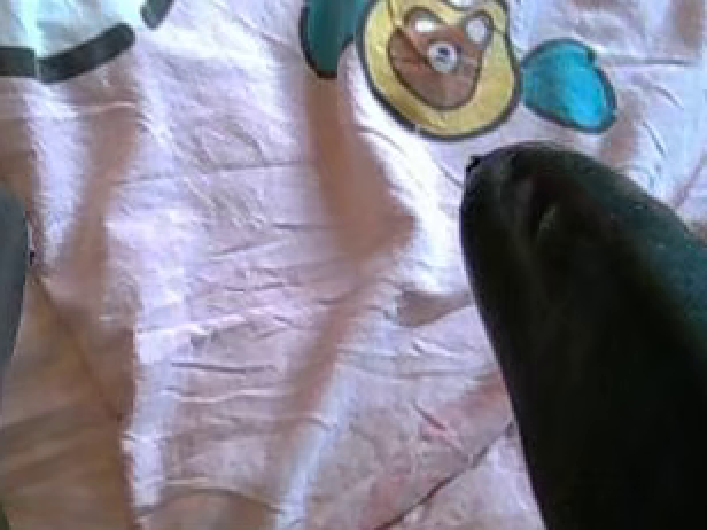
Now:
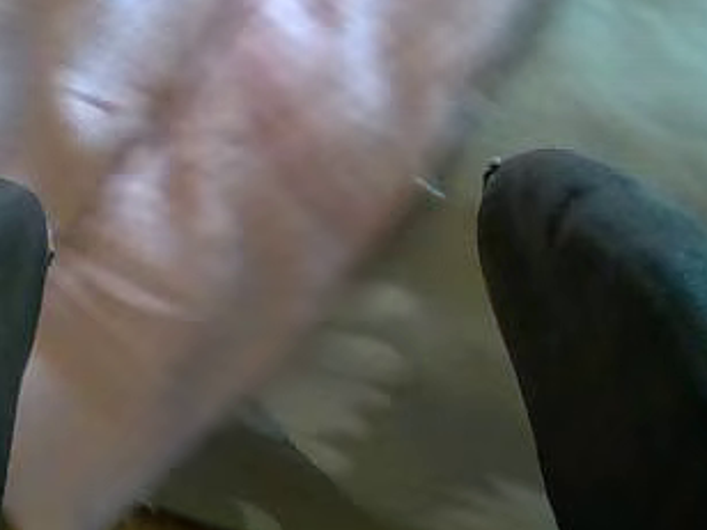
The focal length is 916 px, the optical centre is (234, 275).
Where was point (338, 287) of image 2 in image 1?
out of view
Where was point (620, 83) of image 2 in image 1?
out of view
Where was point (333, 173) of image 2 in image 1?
out of view
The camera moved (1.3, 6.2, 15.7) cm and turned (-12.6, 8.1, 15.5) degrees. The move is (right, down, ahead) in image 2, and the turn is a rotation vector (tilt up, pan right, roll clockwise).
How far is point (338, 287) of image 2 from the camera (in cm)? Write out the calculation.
In image 1: out of view, so can't triangulate
Estimated depth ≈ 17.4 cm
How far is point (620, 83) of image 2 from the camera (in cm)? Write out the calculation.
In image 1: out of view, so can't triangulate
Estimated depth ≈ 16.5 cm
